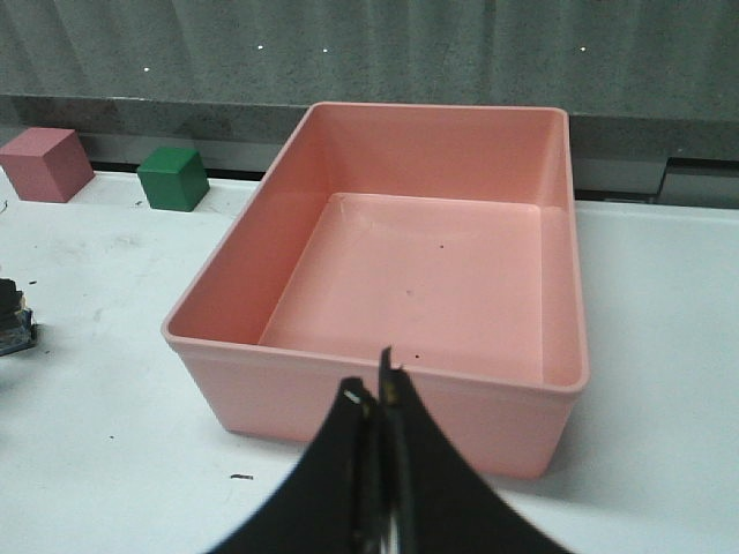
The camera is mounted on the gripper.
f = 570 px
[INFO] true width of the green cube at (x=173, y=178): 6.8 cm
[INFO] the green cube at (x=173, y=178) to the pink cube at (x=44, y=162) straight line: 14.7 cm
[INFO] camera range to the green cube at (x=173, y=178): 58.7 cm
